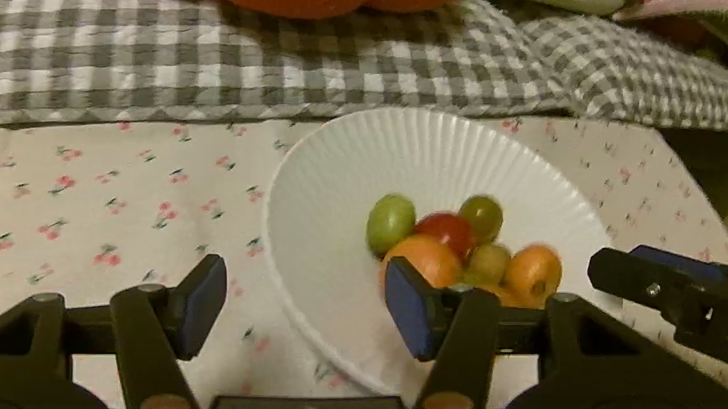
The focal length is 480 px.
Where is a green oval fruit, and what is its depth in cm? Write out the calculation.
Position in the image: (393, 218)
Edges: (366, 239), (412, 203)
Size in the image = √((412 - 366)² + (239 - 203)²) = 58 px
True size ≈ 3.2 cm
Distance from the camera = focal length · true size / size in the image = 480 · 3.2 / 58 = 26.5 cm
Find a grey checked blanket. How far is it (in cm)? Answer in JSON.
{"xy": [35, 26], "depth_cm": 30.6}
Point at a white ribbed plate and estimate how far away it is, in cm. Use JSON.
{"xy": [439, 160], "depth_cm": 31.2}
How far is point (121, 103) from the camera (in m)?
0.31
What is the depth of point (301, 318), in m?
0.20
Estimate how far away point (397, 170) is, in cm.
30.4
